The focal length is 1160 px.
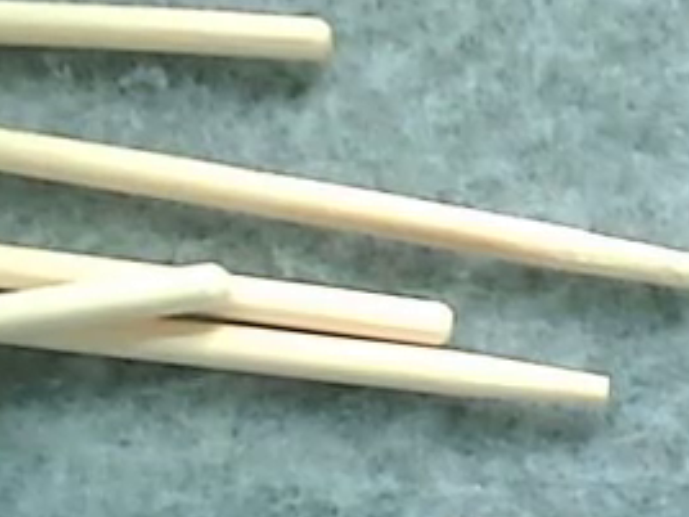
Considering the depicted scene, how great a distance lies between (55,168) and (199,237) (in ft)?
0.067

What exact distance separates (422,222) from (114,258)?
41 mm

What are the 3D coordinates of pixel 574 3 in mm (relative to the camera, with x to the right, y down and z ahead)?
(32, -36, 163)

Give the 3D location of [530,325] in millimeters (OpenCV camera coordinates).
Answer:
(24, 9, 150)

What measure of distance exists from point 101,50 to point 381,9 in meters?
0.038

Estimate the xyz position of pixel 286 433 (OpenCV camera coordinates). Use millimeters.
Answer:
(-7, 23, 151)

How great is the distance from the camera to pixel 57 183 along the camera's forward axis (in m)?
0.166

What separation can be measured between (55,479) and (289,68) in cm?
6.3

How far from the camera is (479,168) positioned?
0.519ft

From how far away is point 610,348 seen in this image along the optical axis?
0.485 ft

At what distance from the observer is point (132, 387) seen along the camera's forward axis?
0.156m

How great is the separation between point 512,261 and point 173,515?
0.054 metres

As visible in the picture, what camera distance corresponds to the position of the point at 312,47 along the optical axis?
16.2cm

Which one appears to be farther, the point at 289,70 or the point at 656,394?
the point at 289,70

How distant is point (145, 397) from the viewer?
0.511 ft

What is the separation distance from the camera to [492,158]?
0.158 m

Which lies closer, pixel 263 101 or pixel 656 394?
pixel 656 394

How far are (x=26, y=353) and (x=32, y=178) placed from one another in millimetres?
24

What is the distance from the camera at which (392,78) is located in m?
0.164

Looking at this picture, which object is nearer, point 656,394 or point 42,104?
point 656,394

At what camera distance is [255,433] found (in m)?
0.152
